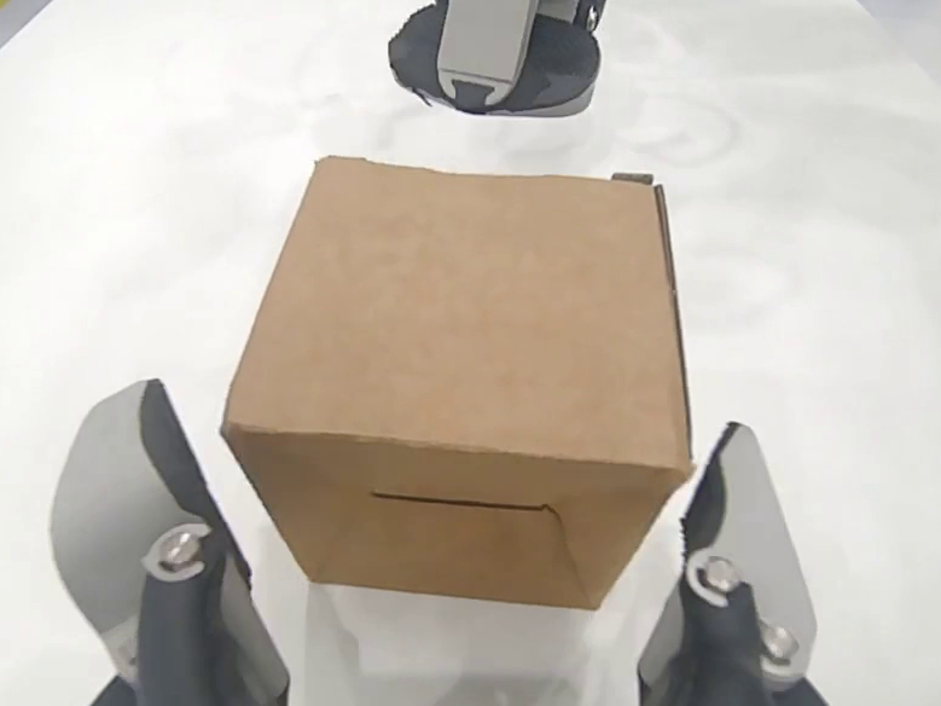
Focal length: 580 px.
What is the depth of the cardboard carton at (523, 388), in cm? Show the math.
Actual span ≈ 7.9 cm
Endpoints: (238, 366), (687, 401)
Apparent span = √((687 − 238)² + (401 − 366)²) = 450 px
Distance = focal length × actual span / apparent span = 580 × 7.9 / 450 = 10.2 cm
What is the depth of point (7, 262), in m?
0.237
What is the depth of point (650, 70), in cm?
33.6
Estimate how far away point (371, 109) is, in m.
0.306
